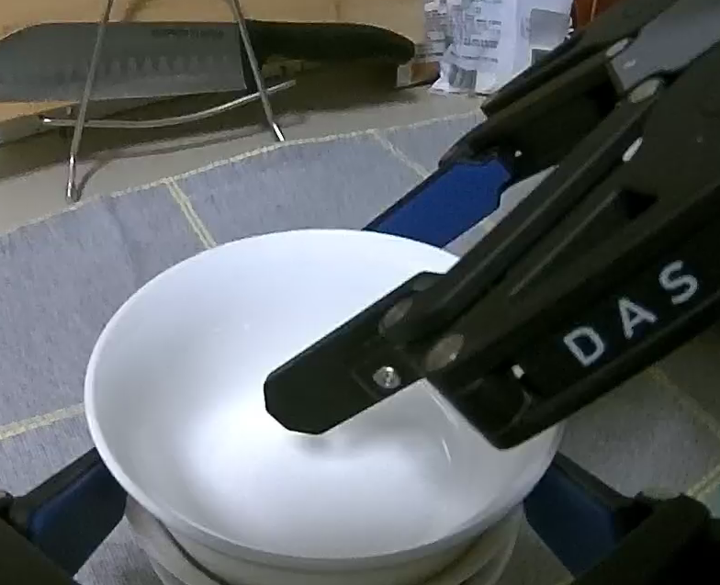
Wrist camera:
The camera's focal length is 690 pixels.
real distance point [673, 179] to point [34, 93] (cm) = 36.6
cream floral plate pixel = No cream floral plate in this image.
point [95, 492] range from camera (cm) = 11.8
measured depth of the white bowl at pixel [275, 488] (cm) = 17.2
